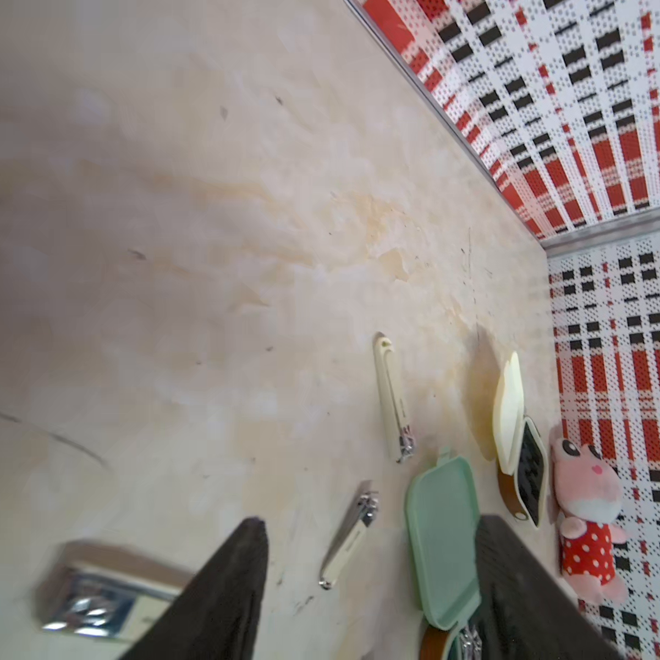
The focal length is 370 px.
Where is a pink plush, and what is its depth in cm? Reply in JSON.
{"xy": [583, 477], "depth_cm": 54.9}
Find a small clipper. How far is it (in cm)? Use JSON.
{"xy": [389, 369], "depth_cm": 28.3}
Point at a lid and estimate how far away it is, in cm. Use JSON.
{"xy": [440, 498], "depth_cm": 32.3}
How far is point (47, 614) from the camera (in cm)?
12.5
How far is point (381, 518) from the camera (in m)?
0.263
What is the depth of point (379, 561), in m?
0.256
